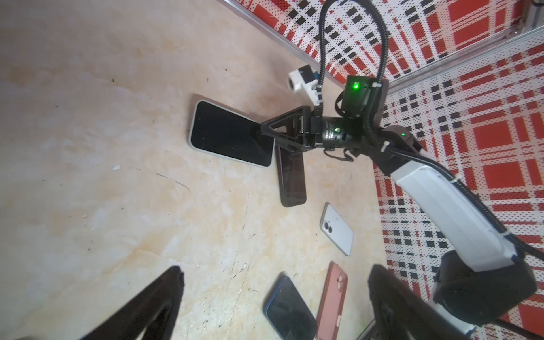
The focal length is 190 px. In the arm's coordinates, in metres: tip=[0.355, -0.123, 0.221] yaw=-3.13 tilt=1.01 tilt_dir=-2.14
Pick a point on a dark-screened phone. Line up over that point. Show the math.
Dark-screened phone: pixel (229, 134)
Spot straight below the gripper: (165, 253)
Offset right in the image ~ 0.067 m
Offset up in the image ~ 0.174 m
Image right, in the arm's axes = (cos(yaw), sin(yaw)) = (cos(-3.13), sin(-3.13)) = (-1.000, -0.012)
Image up, in the arm's axes = (-sin(yaw), cos(yaw)) = (0.012, -1.000)
Move = offset right * image right + offset up * image up = 0.067 * (-1.000, -0.012) + 0.174 * (0.012, -1.000) = (-0.065, -0.175) m
Target = tip + move = (0.355, -0.123) + (-0.065, -0.175) = (0.290, -0.298) m
Distance to move = sqrt((-0.065)**2 + (-0.175)**2) = 0.187 m
Lined up before the move (within 0.02 m)? 0.187 >= 0.02, so no
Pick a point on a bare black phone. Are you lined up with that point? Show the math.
Bare black phone: pixel (291, 176)
Spot straight below the gripper: (165, 253)
Offset right in the image ~ 0.218 m
Offset up in the image ~ 0.132 m
Image right, in the arm's axes = (cos(yaw), sin(yaw)) = (cos(-3.13), sin(-3.13)) = (-1.000, -0.012)
Image up, in the arm's axes = (-sin(yaw), cos(yaw)) = (0.012, -1.000)
Move = offset right * image right + offset up * image up = 0.218 * (-1.000, -0.012) + 0.132 * (0.012, -1.000) = (-0.216, -0.135) m
Target = tip + move = (0.355, -0.123) + (-0.216, -0.135) = (0.139, -0.258) m
Distance to move = sqrt((-0.216)**2 + (-0.135)**2) = 0.255 m
Lined up (within 0.02 m)? 0.255 >= 0.02, so no
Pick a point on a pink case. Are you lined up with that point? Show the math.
Pink case: pixel (332, 300)
Spot straight below the gripper: (165, 253)
Offset right in the image ~ 0.372 m
Offset up in the image ~ -0.114 m
Image right, in the arm's axes = (cos(yaw), sin(yaw)) = (cos(-3.13), sin(-3.13)) = (-1.000, -0.012)
Image up, in the arm's axes = (-sin(yaw), cos(yaw)) = (0.012, -1.000)
Move = offset right * image right + offset up * image up = 0.372 * (-1.000, -0.012) + (-0.114) * (0.012, -1.000) = (-0.373, 0.110) m
Target = tip + move = (0.355, -0.123) + (-0.373, 0.110) = (-0.018, -0.013) m
Distance to move = sqrt((-0.373)**2 + 0.110**2) = 0.389 m
Lined up (within 0.02 m)? 0.389 >= 0.02, so no
